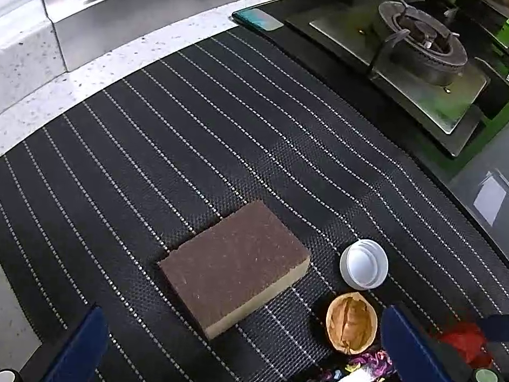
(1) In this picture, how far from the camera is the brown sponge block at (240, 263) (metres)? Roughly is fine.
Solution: 0.17 m
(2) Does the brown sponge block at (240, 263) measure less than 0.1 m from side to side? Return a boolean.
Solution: True
